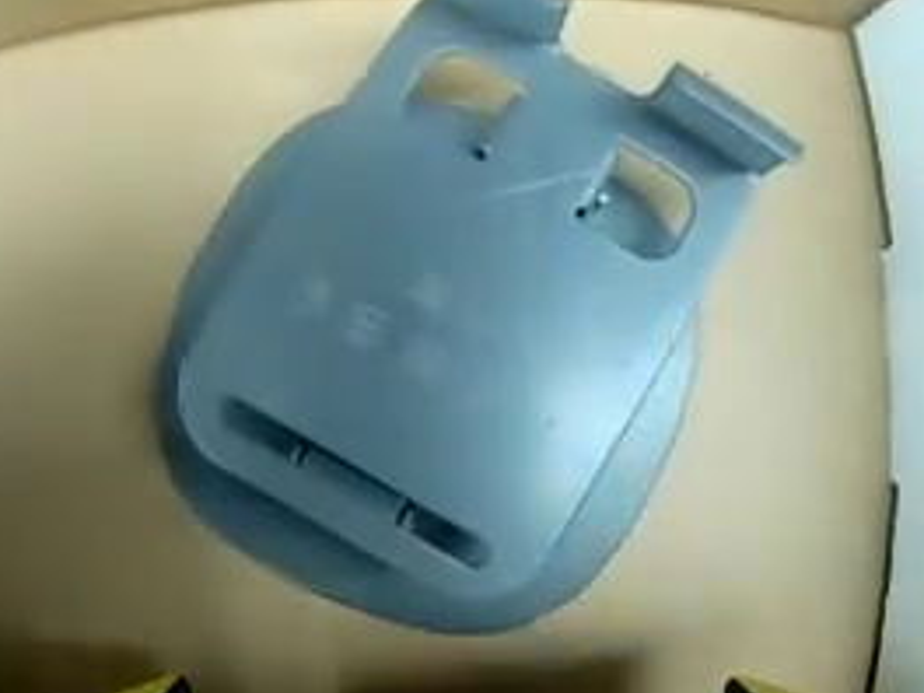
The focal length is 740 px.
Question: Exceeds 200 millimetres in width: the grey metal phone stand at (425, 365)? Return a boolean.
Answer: false

